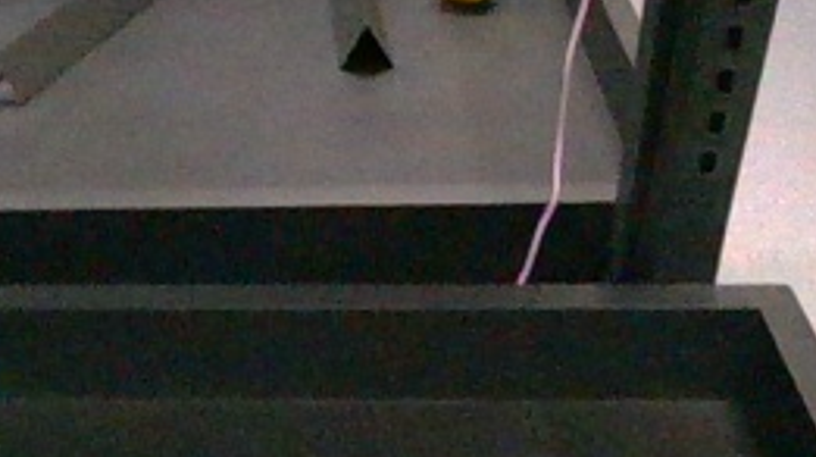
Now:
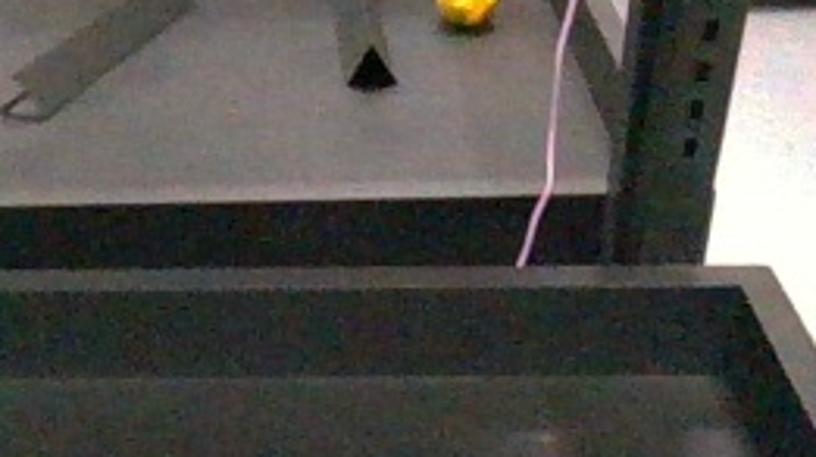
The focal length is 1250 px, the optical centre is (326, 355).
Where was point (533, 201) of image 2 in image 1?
[539, 209]
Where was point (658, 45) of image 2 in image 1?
[676, 50]
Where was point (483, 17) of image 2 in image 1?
out of view
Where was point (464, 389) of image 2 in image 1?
[463, 413]
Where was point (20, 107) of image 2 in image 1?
out of view
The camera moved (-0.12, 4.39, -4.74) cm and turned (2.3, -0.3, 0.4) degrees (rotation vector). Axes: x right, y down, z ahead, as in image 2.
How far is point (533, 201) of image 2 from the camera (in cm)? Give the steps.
In image 1: (539, 209)
Lens distortion: small
Without the rotation = (539, 209) rotated by (-2.3, 0.3, -0.4) degrees = (544, 258)
Shift in y = 258 − 201 = 57 px
Pixels from centre = 258 − 355 = -97 px
Depth = (focal length × move down − pixels from centre × move ahead) / shift = (1250 × 4.39 − (-97) × (-4.74)) / 57 = (5487.5 − 459.78) / 57 = 5027.72 / 57 = 88.2 cm
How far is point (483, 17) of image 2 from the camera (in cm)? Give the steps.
In image 1: out of view, so can't triangulate
Depth ≈ 135.8 cm
